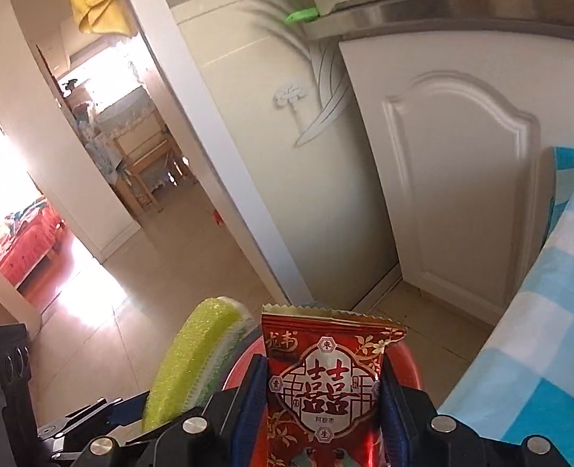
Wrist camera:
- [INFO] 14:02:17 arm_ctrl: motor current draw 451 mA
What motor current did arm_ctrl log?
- 451 mA
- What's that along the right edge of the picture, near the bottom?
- It's a blue and white checked cloth.
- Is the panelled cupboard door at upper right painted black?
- No, the cupboard door is white.
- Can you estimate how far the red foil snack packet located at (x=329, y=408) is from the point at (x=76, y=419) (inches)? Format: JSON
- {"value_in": 8.3}
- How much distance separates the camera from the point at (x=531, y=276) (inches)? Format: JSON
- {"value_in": 7.7}
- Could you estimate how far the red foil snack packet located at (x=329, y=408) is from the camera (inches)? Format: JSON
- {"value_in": 3.7}
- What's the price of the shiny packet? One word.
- Unknown
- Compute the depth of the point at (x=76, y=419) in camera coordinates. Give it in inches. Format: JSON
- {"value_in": 7.0}
